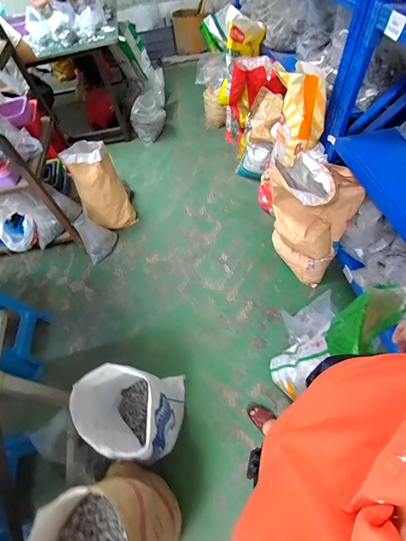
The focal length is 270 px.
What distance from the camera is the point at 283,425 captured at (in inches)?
12.00

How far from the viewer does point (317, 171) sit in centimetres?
114.4

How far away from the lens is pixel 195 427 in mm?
1194

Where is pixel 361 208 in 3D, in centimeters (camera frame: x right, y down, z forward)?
(67.8, -26.3, 116.1)

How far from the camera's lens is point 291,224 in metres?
1.339

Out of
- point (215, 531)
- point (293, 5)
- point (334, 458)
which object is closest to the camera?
point (334, 458)

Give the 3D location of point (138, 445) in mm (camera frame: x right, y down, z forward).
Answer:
(-247, 673, 1041)

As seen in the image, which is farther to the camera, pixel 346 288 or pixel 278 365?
pixel 346 288

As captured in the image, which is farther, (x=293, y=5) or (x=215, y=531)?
(x=293, y=5)

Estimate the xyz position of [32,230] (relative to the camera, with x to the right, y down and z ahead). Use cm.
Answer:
(-91.1, -21.6, 145.4)

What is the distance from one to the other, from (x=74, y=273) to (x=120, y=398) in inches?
33.77

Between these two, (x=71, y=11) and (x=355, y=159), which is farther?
(x=71, y=11)

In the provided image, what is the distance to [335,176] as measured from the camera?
123.3 centimetres

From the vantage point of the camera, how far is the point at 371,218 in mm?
1154

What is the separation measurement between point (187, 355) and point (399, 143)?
4.188 ft

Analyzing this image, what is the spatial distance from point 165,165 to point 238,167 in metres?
0.624

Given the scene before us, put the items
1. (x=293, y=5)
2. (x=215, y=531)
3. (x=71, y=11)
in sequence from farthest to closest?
(x=71, y=11)
(x=293, y=5)
(x=215, y=531)

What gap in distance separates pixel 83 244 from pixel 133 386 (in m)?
0.858

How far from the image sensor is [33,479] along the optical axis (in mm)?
1081

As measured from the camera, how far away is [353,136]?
3.833ft

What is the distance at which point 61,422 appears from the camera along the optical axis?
108.8 cm

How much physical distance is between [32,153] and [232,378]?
1.378 m

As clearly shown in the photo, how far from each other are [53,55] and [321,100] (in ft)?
5.559
